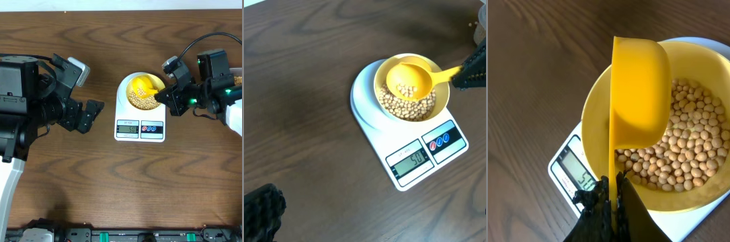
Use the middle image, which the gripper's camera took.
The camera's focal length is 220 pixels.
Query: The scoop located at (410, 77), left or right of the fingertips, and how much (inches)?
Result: Around 1.3 inches right.
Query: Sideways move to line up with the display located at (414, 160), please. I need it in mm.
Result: I'd say 45 millimeters right.
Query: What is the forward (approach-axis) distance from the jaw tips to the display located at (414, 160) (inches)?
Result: That'd be 9.0 inches.
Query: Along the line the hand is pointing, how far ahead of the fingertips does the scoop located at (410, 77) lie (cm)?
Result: 23.7 centimeters along the approach axis.
